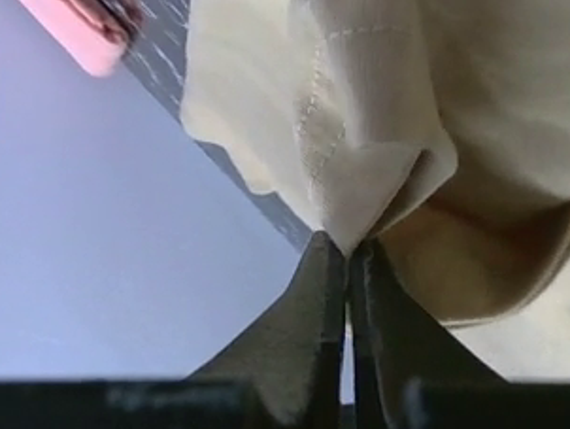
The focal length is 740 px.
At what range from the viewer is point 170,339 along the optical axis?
900mm

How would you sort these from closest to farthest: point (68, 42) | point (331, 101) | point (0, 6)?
point (331, 101) → point (68, 42) → point (0, 6)

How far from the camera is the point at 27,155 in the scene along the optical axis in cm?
85.7

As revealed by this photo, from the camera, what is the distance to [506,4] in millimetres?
126

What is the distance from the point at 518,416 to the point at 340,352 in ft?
0.190

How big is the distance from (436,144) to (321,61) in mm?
24

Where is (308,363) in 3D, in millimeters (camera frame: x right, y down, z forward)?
(3, 17, 84)

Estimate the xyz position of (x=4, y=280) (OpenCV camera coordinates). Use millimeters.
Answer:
(-307, 71, 859)

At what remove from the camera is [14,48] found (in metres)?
0.848

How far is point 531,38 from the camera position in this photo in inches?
5.07

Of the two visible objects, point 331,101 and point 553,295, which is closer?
point 331,101

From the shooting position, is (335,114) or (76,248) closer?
(335,114)

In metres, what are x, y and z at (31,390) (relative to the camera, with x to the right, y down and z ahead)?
(-0.012, 0.008, 0.036)

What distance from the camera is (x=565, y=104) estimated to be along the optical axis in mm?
136

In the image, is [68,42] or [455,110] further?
[68,42]

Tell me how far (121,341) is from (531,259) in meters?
0.785

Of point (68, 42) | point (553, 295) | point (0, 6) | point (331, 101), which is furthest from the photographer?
point (0, 6)

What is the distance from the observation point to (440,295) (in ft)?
0.479

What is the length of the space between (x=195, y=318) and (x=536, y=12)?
810mm

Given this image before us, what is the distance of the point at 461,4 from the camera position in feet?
0.427

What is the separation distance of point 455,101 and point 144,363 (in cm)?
80.2

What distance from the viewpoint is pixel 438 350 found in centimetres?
8.7
